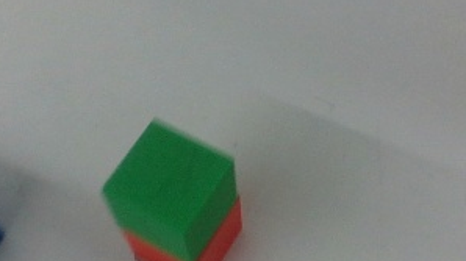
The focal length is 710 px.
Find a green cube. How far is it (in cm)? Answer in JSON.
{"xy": [171, 193], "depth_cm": 35.3}
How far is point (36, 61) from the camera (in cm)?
51.4
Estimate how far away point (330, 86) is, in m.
0.49
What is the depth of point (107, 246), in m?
0.45
